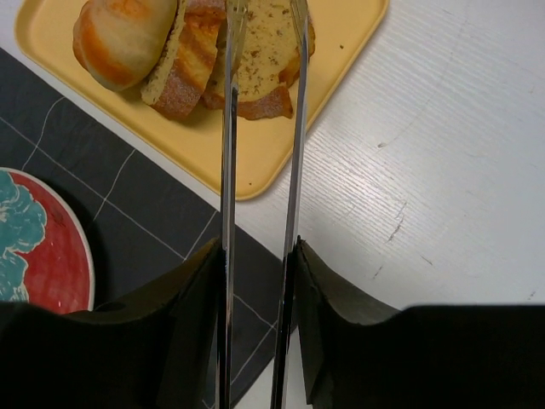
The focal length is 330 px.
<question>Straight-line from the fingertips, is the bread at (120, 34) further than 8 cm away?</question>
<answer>Yes.</answer>
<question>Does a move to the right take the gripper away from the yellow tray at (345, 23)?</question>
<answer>No.</answer>
